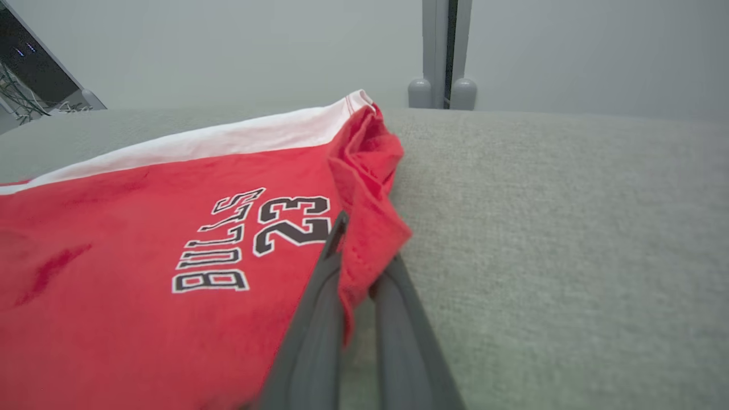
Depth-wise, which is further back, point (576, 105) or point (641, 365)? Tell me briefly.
Of point (576, 105) and point (641, 365), the camera is farther from point (576, 105).

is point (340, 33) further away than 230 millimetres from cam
yes

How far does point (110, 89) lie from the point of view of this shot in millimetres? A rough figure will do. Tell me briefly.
Relative to the camera, point (110, 89) sits at a depth of 737 millimetres.

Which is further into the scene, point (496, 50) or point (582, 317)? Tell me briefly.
Of the pair point (496, 50) and point (582, 317), the one farther out is point (496, 50).

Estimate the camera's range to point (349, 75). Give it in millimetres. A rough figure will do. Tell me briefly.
Point (349, 75) lies at roughly 486 millimetres from the camera.

